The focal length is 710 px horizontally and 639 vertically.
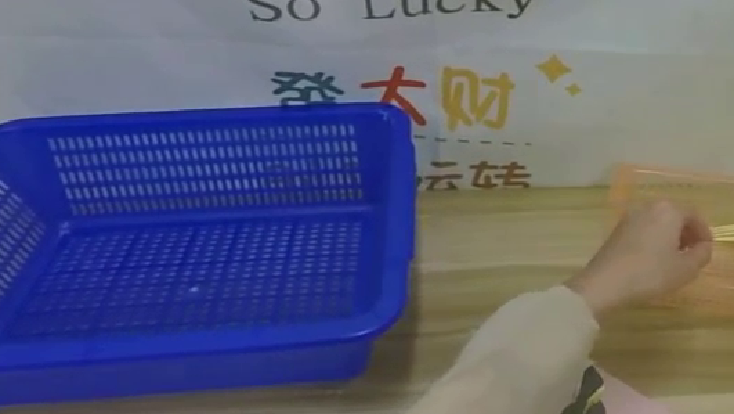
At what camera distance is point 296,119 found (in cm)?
63.7

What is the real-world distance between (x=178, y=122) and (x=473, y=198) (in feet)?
0.88

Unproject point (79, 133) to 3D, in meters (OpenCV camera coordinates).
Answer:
(-0.234, -0.072, 0.653)

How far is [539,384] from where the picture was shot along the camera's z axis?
35.9cm

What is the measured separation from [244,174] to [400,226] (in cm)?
22.1

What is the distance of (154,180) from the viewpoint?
26.75 inches

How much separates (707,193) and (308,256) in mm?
335

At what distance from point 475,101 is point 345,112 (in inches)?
4.46

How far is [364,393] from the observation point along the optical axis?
1.725ft

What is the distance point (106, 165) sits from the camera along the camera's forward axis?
669mm

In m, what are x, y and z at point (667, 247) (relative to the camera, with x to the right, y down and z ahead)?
(0.180, 0.029, 0.412)

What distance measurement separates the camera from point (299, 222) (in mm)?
655

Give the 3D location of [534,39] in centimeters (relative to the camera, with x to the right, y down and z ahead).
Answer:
(12.9, -14.6, 53.7)

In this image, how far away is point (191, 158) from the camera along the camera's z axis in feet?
2.18

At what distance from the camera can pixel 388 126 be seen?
58.4 centimetres

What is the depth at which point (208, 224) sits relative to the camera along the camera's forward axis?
0.67 m
